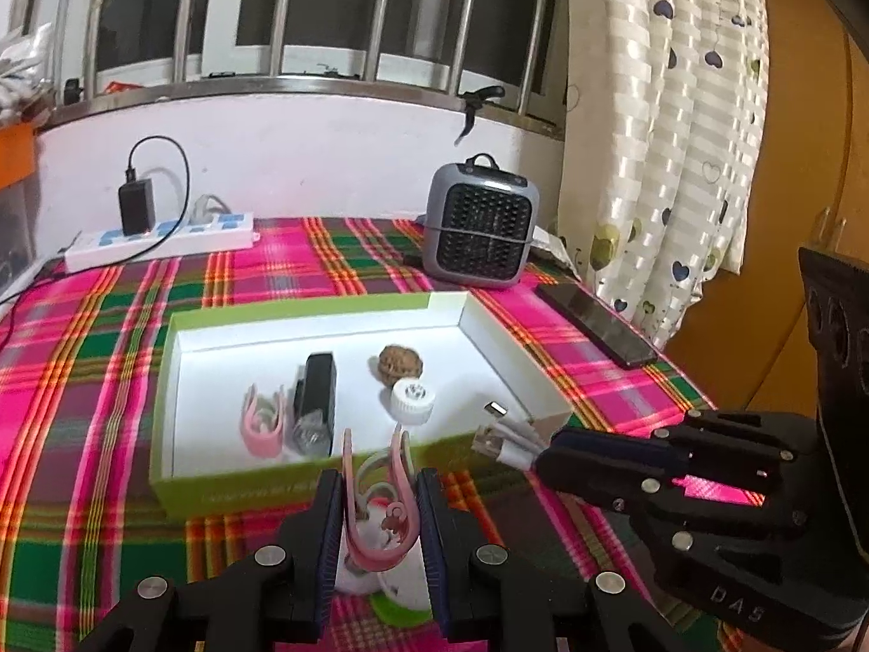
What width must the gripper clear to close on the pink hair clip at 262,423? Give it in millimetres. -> approx. 26 mm
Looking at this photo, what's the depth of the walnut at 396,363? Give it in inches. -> approx. 10.2 in
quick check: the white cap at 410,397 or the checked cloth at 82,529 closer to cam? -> the checked cloth
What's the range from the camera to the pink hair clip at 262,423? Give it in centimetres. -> approx. 21.3 cm
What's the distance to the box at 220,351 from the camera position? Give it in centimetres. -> approx. 28.0 cm
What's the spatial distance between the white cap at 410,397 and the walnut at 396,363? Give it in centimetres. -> approx. 2.9 cm
